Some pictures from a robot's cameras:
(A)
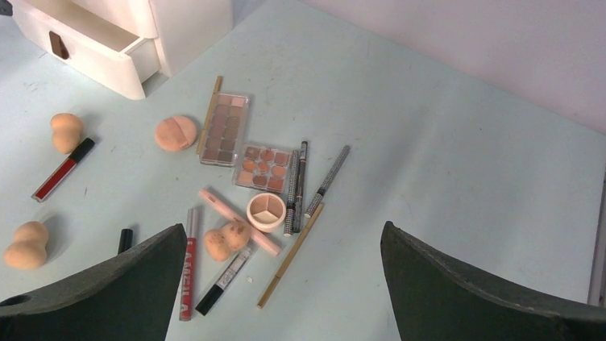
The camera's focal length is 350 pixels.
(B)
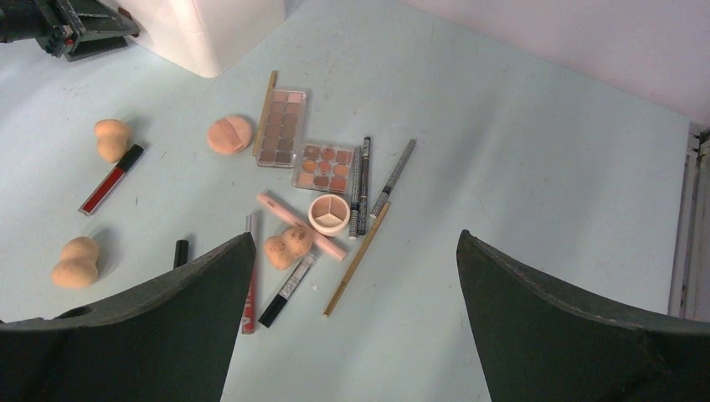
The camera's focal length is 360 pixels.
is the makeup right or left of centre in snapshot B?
left
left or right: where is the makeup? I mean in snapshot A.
left
